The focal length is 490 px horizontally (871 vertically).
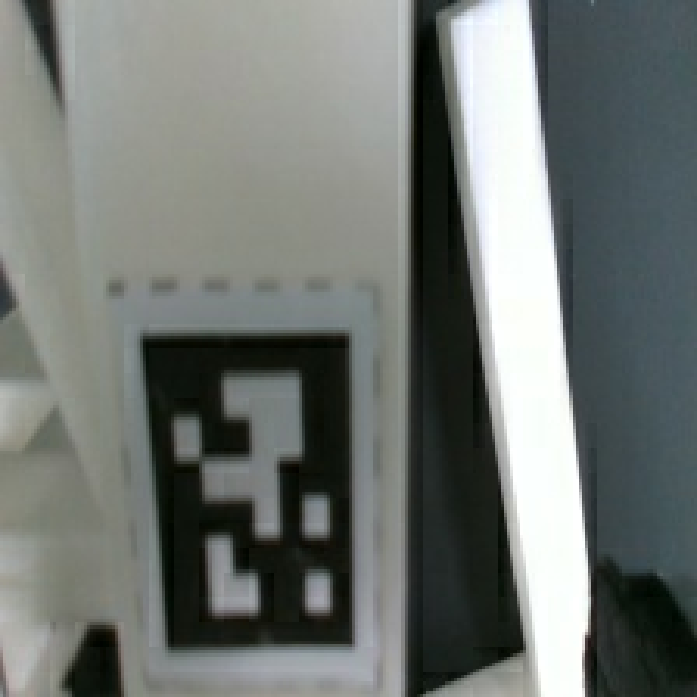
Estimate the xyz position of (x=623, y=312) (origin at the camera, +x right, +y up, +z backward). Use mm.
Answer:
(98, 6, -179)

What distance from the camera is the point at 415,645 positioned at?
0.208 meters

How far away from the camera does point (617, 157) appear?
6.61 inches

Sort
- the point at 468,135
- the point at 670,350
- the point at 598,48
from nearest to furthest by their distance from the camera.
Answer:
the point at 468,135
the point at 598,48
the point at 670,350

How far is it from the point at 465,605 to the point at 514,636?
23 mm

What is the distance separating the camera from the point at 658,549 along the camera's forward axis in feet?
0.653

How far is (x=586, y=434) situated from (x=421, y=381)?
0.213 feet

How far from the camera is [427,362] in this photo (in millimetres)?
182

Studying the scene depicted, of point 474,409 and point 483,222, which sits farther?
point 474,409

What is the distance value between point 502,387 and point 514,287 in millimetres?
19

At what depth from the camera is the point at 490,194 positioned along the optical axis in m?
0.141

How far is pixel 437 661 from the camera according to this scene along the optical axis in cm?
21.0

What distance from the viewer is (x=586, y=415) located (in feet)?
0.614

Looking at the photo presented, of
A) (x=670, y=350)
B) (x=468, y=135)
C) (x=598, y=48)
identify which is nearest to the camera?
(x=468, y=135)

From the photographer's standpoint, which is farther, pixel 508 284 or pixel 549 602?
pixel 549 602

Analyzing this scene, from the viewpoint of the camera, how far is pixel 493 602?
0.204 meters

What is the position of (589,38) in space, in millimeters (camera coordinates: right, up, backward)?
(77, 56, -160)

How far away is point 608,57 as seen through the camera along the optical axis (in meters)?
0.161

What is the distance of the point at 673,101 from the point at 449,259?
0.079m

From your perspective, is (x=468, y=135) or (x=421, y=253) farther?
(x=421, y=253)

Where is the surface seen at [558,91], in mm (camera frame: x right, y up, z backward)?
(68, 47, -163)

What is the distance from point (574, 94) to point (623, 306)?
48 millimetres

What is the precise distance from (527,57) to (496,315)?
0.042 metres
